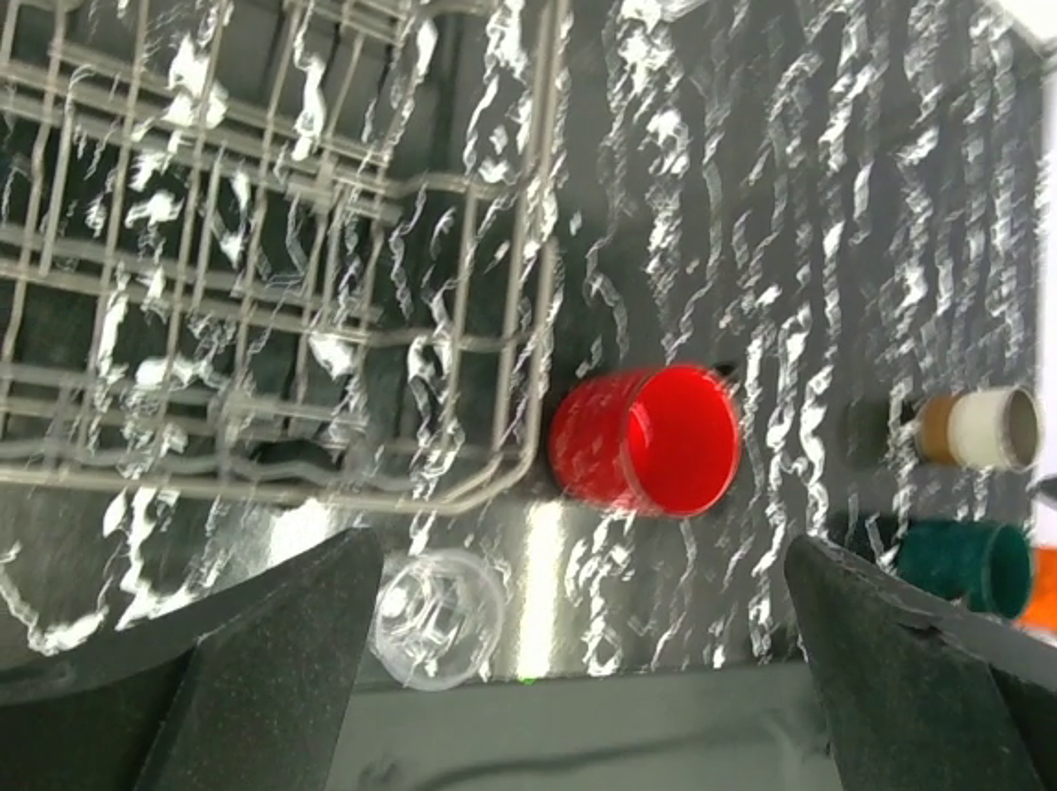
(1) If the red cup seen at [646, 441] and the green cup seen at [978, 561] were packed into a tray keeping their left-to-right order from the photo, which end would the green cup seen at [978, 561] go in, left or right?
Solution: right
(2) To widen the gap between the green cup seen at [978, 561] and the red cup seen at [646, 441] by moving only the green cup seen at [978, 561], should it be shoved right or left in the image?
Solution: right
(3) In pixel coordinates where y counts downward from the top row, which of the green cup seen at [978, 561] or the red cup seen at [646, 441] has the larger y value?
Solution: the green cup
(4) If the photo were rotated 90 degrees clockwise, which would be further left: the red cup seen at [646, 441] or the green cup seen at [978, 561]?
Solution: the green cup
